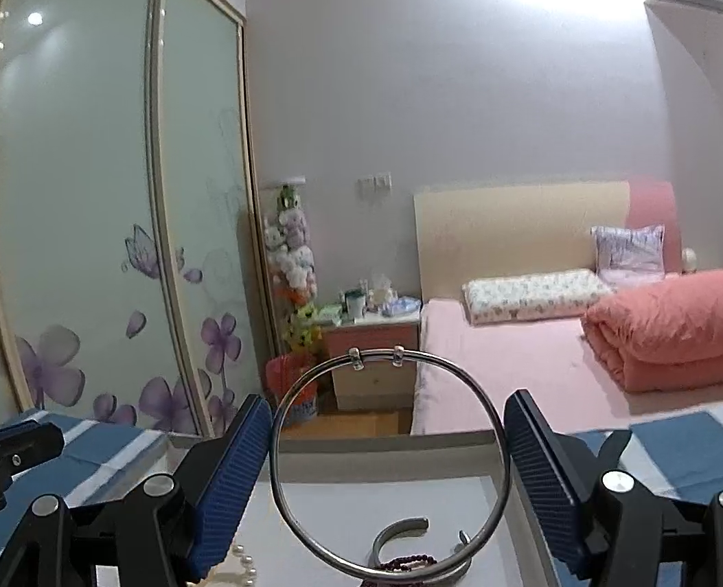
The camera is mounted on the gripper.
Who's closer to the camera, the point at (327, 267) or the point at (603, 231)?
The point at (603, 231)
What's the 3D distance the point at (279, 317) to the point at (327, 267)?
37 cm
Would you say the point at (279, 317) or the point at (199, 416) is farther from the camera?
The point at (279, 317)
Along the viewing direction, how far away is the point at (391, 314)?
200 cm
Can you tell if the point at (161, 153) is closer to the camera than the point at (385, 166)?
Yes
